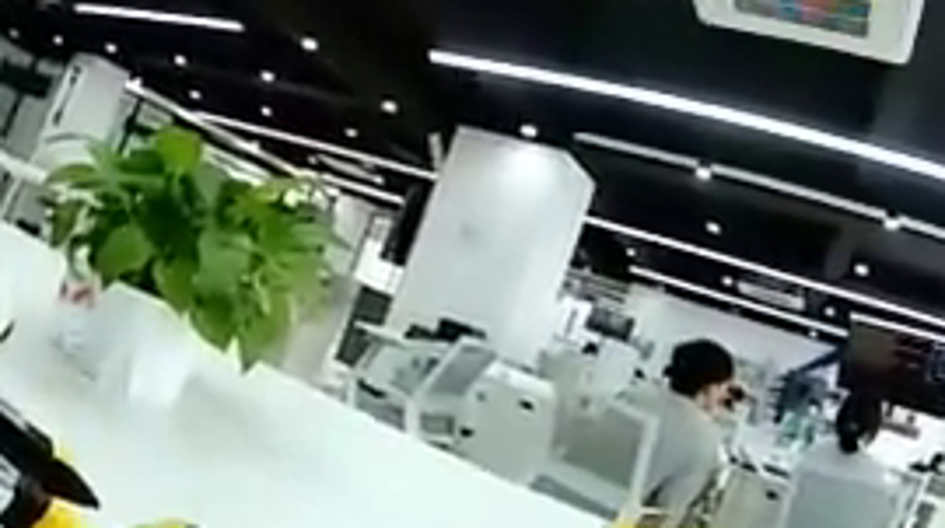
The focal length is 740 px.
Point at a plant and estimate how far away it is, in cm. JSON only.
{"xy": [229, 250], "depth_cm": 78.1}
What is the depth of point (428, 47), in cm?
514.3
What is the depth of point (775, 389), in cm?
476.2
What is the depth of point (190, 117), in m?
5.099
